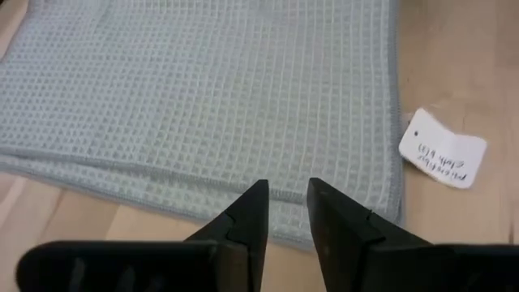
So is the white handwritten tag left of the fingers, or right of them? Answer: right
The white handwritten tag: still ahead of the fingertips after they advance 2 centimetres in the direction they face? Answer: yes
